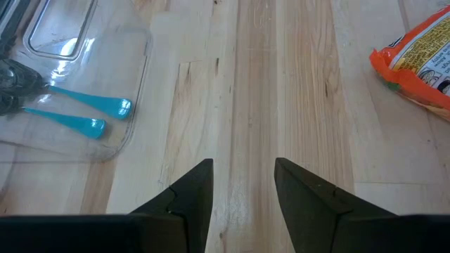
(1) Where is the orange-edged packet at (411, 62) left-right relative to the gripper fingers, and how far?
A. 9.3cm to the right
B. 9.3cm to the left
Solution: A.
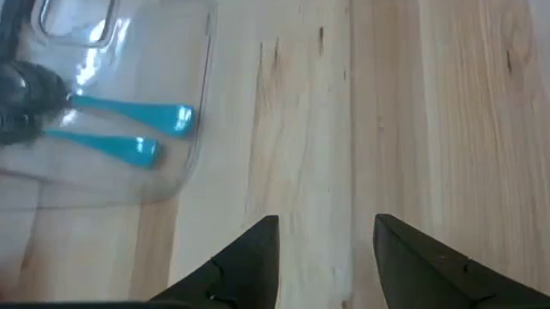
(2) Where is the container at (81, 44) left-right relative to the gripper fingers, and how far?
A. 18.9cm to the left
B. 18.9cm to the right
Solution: A.
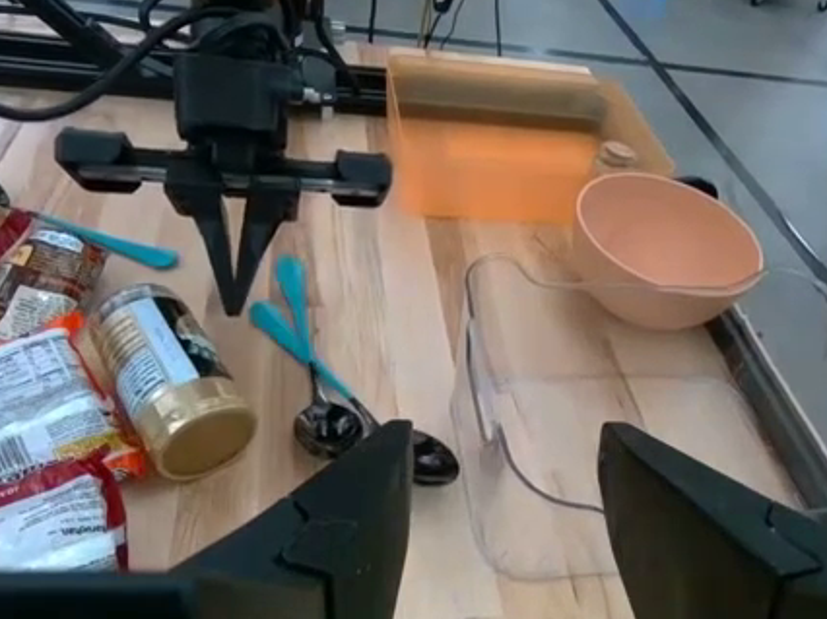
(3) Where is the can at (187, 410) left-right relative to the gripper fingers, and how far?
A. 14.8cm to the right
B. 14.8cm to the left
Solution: B.
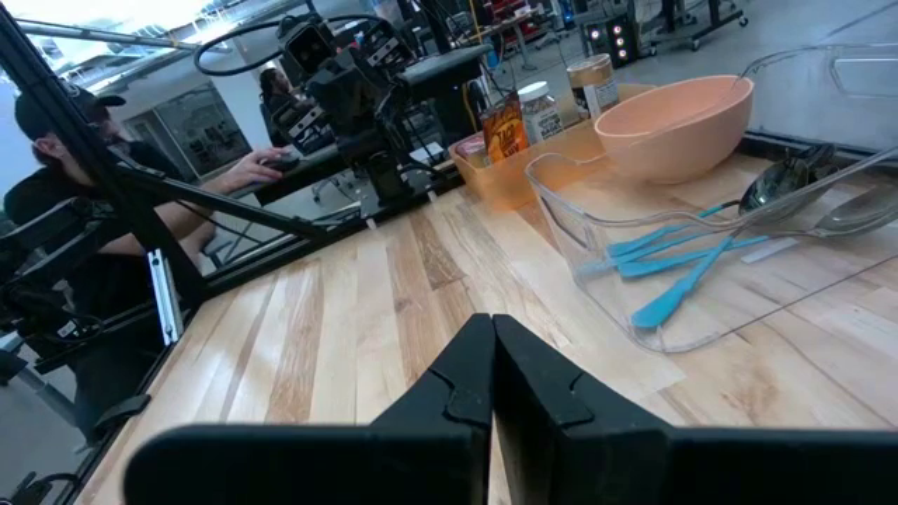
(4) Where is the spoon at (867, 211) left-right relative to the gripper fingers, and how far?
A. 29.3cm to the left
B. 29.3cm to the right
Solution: B.
